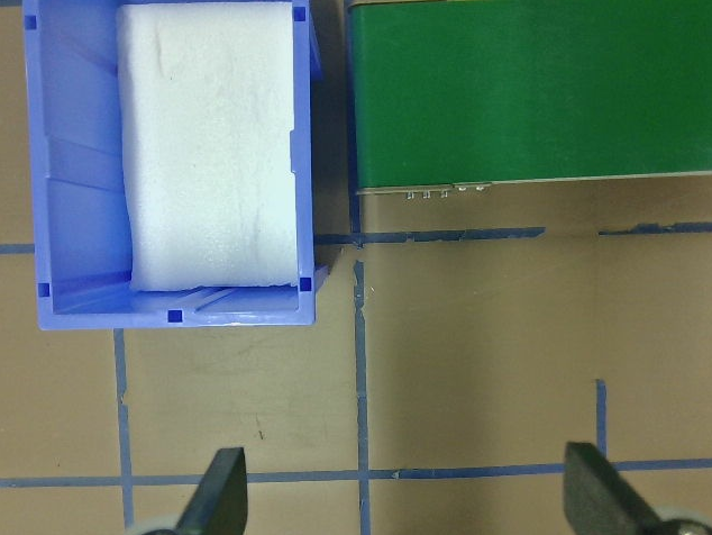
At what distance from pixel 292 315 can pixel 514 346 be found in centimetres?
25.2

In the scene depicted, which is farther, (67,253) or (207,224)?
(207,224)

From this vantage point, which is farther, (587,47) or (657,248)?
(657,248)

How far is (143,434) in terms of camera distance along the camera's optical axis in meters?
0.524

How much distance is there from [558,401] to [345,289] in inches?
9.49

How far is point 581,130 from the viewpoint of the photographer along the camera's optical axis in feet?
1.406

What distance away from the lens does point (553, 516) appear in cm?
52.6

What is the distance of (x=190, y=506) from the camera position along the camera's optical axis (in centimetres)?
11.5

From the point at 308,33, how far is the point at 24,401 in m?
0.451

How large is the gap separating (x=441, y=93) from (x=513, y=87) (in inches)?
2.34

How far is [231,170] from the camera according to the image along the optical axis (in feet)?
1.542

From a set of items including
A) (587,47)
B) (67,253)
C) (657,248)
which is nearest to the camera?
(67,253)

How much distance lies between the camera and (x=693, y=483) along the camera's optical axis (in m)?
0.522

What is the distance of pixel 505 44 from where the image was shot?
1.394 feet

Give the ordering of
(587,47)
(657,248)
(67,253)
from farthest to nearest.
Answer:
(657,248) > (587,47) > (67,253)

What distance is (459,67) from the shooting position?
0.427 m

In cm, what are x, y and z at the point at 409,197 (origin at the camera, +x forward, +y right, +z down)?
(44.2, 4.5, -6.0)

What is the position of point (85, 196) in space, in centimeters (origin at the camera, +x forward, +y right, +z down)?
(42.2, -21.8, -5.8)

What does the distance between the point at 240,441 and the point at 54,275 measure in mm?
244

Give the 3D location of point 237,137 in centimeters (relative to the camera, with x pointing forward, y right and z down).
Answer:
(46.9, -10.7, -11.7)

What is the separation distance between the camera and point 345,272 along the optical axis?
510mm

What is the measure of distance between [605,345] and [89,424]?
522 mm

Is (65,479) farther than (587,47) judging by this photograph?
Yes
